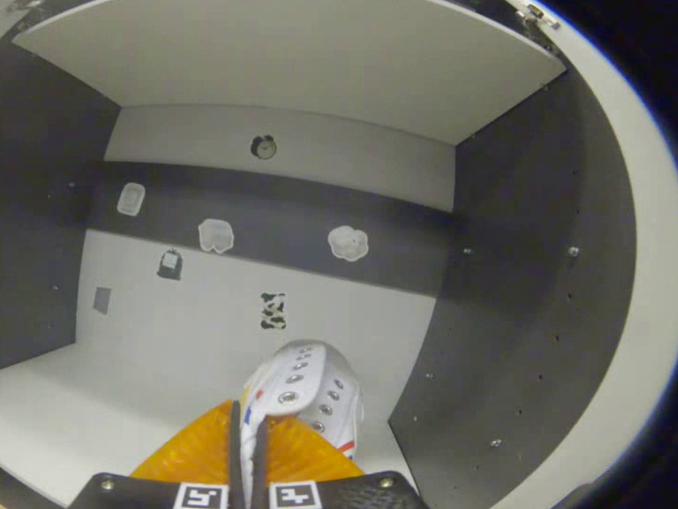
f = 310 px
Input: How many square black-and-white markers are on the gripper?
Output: There are two square black-and-white markers.
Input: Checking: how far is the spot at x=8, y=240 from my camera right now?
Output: 17.2cm.
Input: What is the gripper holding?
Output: The gripper is holding a white shoe with metal eyelets.
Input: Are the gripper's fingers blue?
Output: No, they are orange.
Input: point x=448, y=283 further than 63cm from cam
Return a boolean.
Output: False
